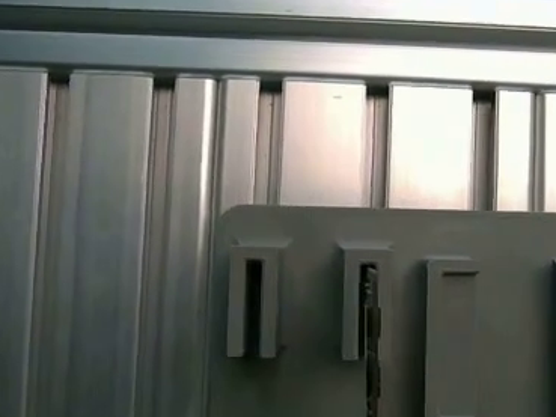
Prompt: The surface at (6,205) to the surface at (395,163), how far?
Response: 5.6 in

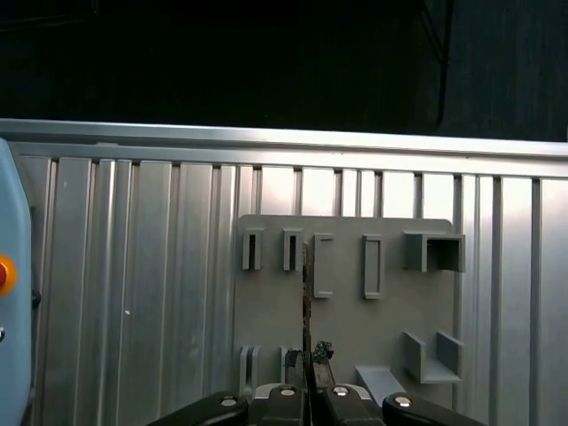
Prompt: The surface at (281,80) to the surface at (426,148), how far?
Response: 35.2 in

